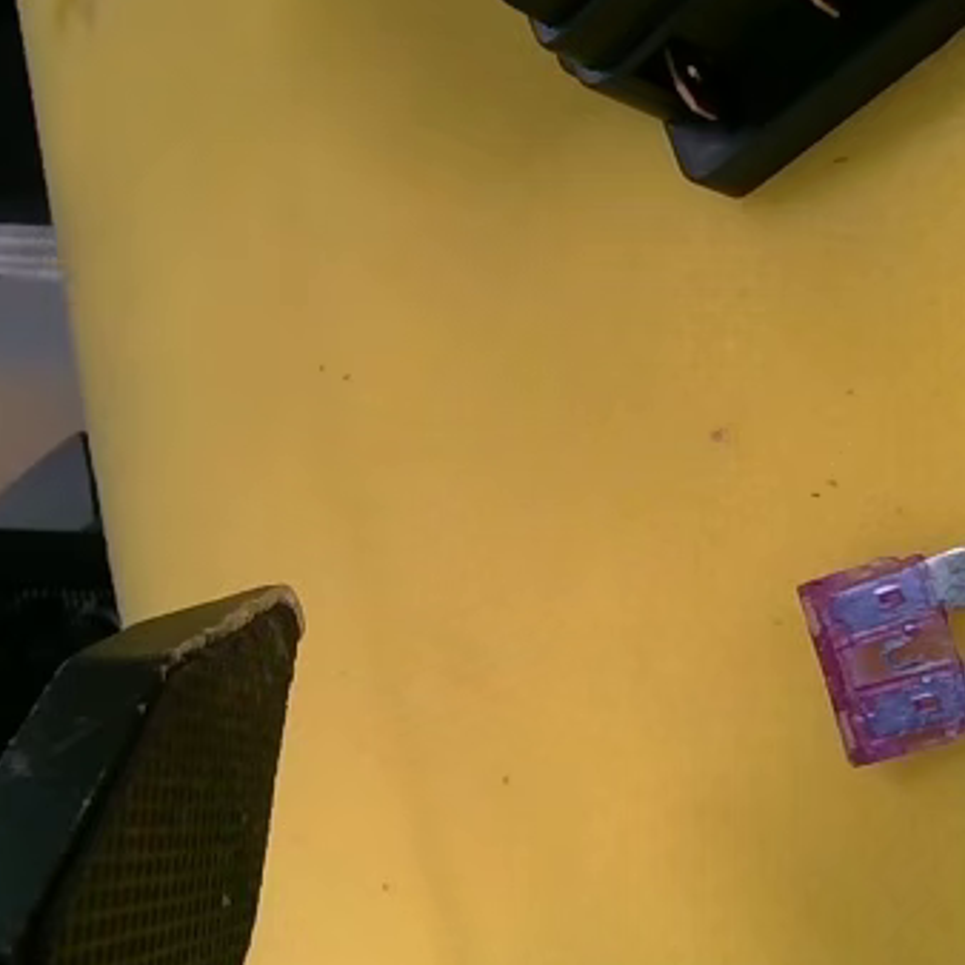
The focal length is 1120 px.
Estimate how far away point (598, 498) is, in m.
0.136
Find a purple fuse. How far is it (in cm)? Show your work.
Location: (903, 683)
Edge pixels: (892, 559), (947, 739)
Apparent size = √((947 − 892)² + (739 − 559)²) = 188 px
Physical size ≈ 1.7 cm
Depth = focal length × physical size ÷ apparent size = 1120 × 1.7 ÷ 188 = 10.1 cm
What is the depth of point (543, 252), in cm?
14.1
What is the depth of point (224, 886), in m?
0.081
